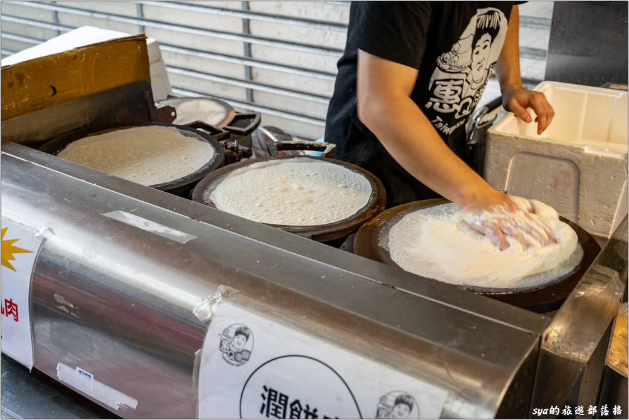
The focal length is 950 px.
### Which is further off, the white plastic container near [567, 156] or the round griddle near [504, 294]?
the white plastic container

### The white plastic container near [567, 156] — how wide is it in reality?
0.33 m

